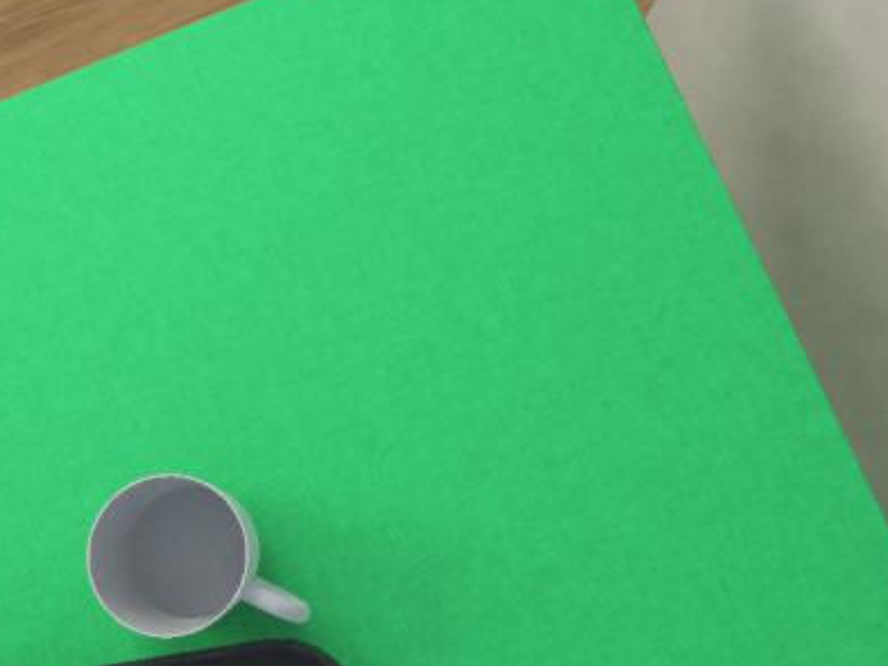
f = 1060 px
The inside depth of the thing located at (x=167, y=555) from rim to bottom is 7.9 cm.
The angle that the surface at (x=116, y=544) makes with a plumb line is 2 degrees.
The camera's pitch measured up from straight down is 12 degrees.
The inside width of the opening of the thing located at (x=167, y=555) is 7.8 cm.
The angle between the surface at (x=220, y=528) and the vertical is 90 degrees.
